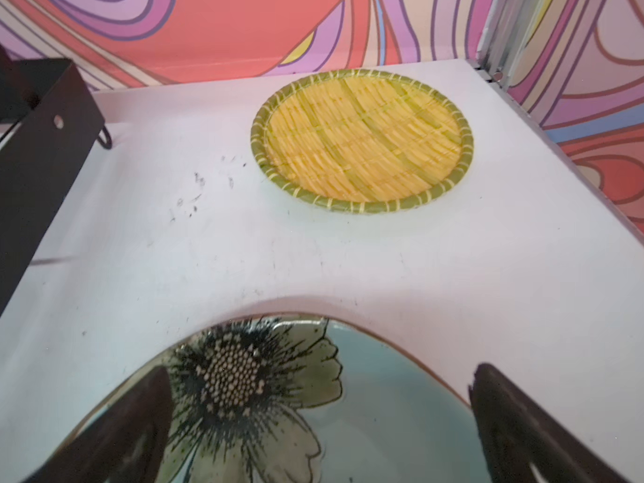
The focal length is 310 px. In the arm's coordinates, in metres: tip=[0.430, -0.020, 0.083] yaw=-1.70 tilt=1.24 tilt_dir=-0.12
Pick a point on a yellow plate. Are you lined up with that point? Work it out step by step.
Yellow plate: at (362, 141)
Where the gripper would land if it went straight down: (317, 432)
Offset right in the image ~ 0.041 m
Offset up in the image ~ 0.201 m
Image right, in the arm's axes = (cos(yaw), sin(yaw)) = (cos(-1.70), sin(-1.70)) = (-0.129, -0.992)
Image up, in the arm's axes = (-sin(yaw), cos(yaw)) = (0.992, -0.129)
Move = offset right * image right + offset up * image up = 0.041 * (-0.129, -0.992) + 0.201 * (0.992, -0.129) = (0.194, -0.067) m
New position = tip + move = (0.430, -0.020) + (0.194, -0.067) = (0.624, -0.087) m
Distance to move = sqrt(0.194**2 + (-0.067)**2) = 0.205 m
Lined up (within 0.02 m)? 0.205 >= 0.02, so no
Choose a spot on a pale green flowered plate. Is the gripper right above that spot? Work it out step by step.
Pale green flowered plate: at (371, 408)
Where the gripper would land if it went straight down: (317, 432)
Offset right in the image ~ 0.025 m
Offset up in the image ~ 0.007 m
Image right, in the arm's axes = (cos(yaw), sin(yaw)) = (cos(-1.70), sin(-1.70)) = (-0.129, -0.992)
Image up, in the arm's axes = (-sin(yaw), cos(yaw)) = (0.992, -0.129)
Move = offset right * image right + offset up * image up = 0.025 * (-0.129, -0.992) + 0.007 * (0.992, -0.129) = (0.004, -0.026) m
New position = tip + move = (0.430, -0.020) + (0.004, -0.026) = (0.434, -0.046) m
Distance to move = sqrt(0.004**2 + (-0.026)**2) = 0.026 m
Lined up (within 0.02 m)? 0.026 >= 0.02, so no
